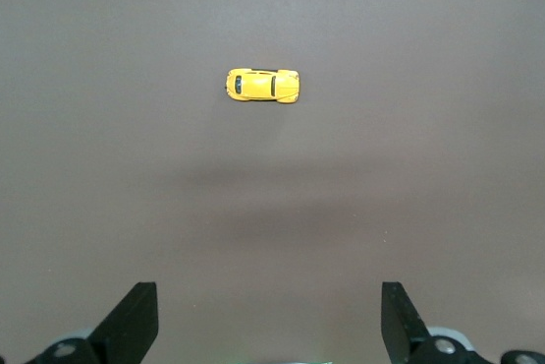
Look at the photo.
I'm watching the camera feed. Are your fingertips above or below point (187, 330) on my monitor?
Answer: Above.
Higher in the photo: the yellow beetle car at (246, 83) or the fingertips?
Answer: The yellow beetle car at (246, 83).
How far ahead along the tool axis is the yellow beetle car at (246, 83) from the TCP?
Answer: 381 millimeters.
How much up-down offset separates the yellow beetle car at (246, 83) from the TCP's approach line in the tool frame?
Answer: 114 millimeters up.
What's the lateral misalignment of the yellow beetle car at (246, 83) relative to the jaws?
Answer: 57 millimeters to the left.
